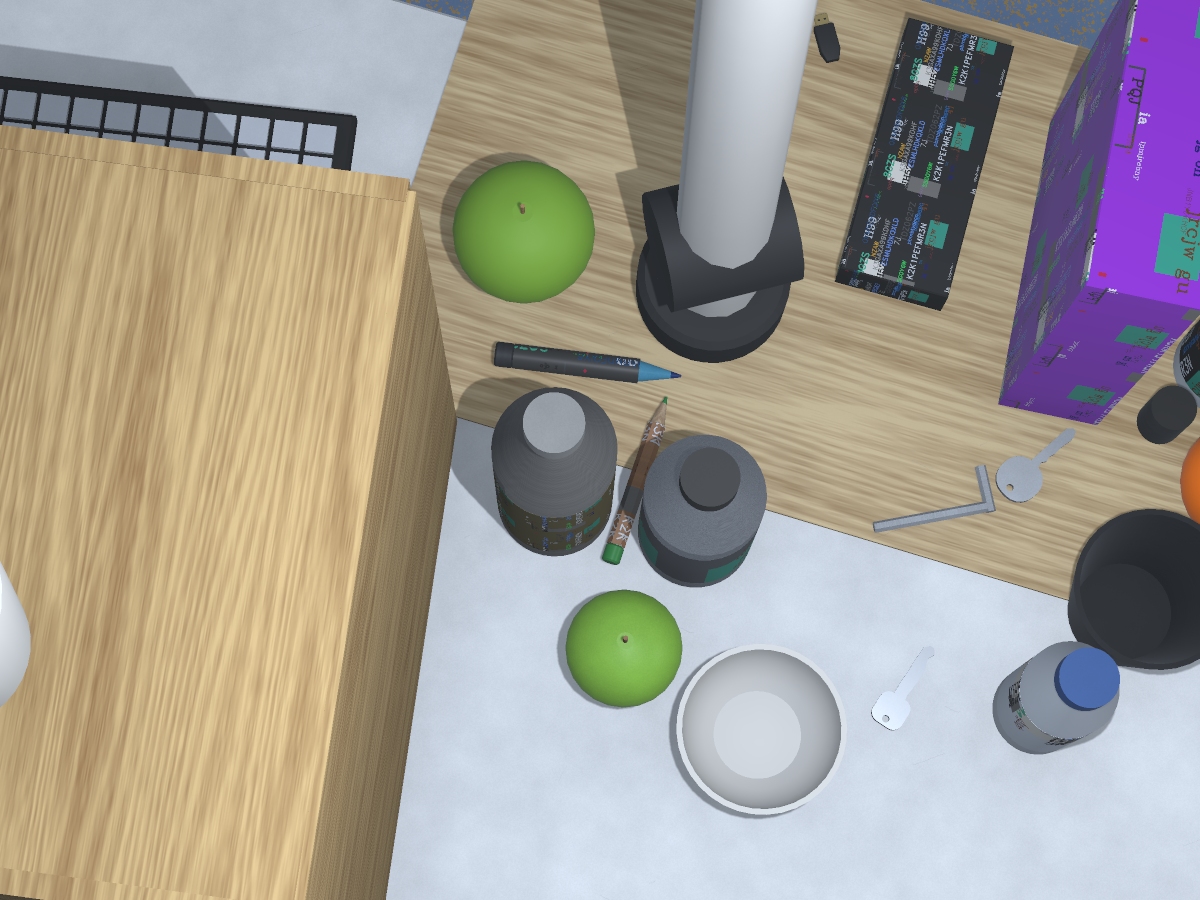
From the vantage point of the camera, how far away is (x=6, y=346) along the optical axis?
0.971m

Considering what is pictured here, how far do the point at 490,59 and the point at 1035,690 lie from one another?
1.577 feet

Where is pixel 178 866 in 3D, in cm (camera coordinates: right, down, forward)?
(-15.8, 15.6, 92.8)

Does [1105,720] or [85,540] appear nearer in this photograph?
[85,540]

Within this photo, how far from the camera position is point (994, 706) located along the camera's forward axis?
4.411 feet

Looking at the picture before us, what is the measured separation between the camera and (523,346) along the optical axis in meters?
1.376

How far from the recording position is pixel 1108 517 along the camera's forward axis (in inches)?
54.04

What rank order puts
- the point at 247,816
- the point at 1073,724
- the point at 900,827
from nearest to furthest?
the point at 247,816 → the point at 1073,724 → the point at 900,827

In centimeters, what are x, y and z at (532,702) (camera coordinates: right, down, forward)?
(-3.7, 13.7, 134.8)

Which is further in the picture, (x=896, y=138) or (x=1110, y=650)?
(x=896, y=138)

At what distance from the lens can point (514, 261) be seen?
1332 millimetres

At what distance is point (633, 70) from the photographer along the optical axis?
142.5 centimetres

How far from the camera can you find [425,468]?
1.208 metres

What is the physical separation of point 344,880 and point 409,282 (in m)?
0.264

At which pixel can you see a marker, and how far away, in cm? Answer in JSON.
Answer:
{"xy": [577, 363], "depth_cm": 137.3}

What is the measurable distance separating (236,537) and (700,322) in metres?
0.458

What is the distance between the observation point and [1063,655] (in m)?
1.240

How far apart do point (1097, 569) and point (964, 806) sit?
5.90 inches
